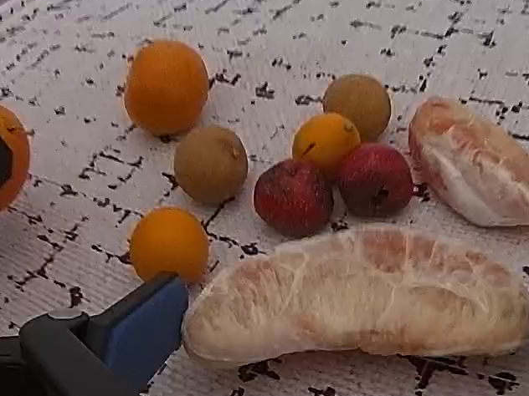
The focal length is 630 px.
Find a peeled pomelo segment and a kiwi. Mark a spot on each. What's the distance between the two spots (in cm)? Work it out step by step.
Peeled pomelo segment: pixel (469, 162), depth ~ 19.2 cm
Kiwi: pixel (208, 154), depth ~ 20.3 cm
Offset in the image plane ~ 8.4 cm
Depth offset = 20.3 - 19.2 = 1.1 cm
Straight-line distance = sqrt(offset in the image plane**2 + depth offset**2) = sqrt(8.4**2 + 1.1**2) = 8.5 cm
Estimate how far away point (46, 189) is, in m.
0.224
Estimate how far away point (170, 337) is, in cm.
11.7
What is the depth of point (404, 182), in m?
0.194
